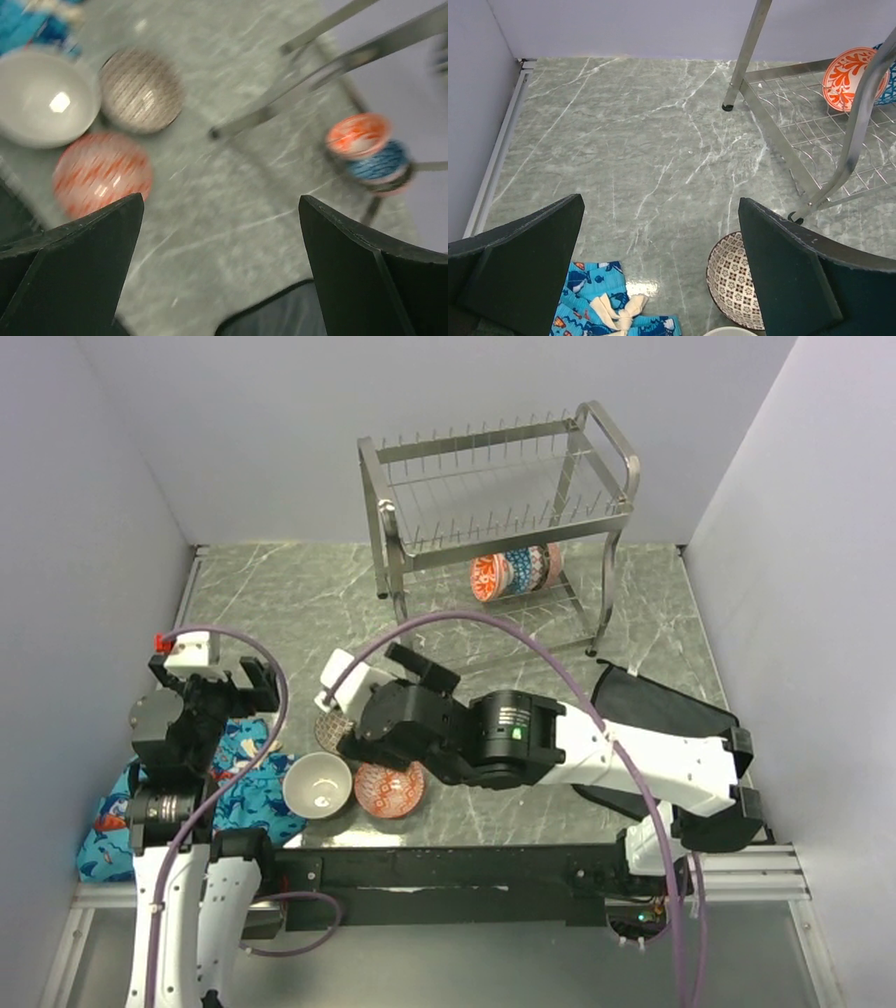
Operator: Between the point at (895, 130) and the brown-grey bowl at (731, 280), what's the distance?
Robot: 0.491 m
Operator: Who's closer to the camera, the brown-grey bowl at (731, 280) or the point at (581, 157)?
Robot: the brown-grey bowl at (731, 280)
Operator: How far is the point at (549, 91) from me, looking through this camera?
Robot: 0.562 m
